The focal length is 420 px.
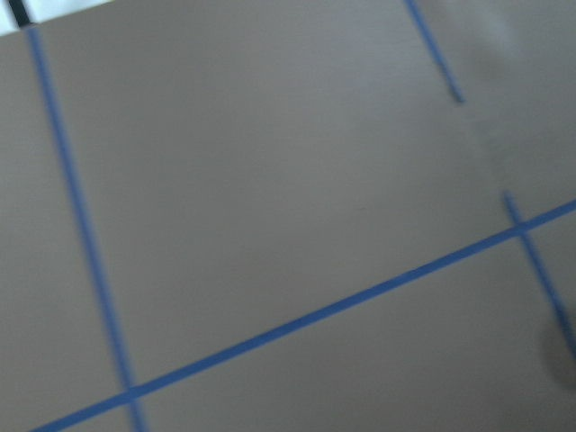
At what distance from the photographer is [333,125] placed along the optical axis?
44.6 cm

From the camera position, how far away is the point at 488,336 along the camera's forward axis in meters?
0.41

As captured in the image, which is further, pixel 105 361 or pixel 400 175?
pixel 400 175

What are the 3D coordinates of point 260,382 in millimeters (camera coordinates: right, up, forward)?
(-26, -153, 389)

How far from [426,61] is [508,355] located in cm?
32.0

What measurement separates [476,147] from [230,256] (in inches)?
11.20

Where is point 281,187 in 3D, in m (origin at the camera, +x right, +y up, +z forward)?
(-0.007, 0.032, 0.429)

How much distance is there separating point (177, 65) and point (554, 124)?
0.42m

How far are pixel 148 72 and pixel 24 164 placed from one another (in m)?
0.16

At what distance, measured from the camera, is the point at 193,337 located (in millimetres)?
394

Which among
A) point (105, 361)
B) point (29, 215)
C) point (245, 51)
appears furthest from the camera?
point (245, 51)

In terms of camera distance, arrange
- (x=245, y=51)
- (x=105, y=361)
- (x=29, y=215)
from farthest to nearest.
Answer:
(x=245, y=51) → (x=29, y=215) → (x=105, y=361)

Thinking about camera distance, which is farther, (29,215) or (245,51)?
(245,51)

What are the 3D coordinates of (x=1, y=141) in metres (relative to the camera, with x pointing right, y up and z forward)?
(-0.292, 0.078, 0.425)

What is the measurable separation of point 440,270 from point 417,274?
2.4cm

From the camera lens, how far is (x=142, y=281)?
1.320 feet

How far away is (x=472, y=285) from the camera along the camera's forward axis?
1.370 feet

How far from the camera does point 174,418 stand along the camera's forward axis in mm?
379

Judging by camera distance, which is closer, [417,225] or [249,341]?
[249,341]

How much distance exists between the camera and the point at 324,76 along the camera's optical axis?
0.46 metres

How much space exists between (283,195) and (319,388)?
0.619 feet

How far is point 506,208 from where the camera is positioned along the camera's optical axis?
436mm

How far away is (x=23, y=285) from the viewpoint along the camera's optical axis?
395 mm
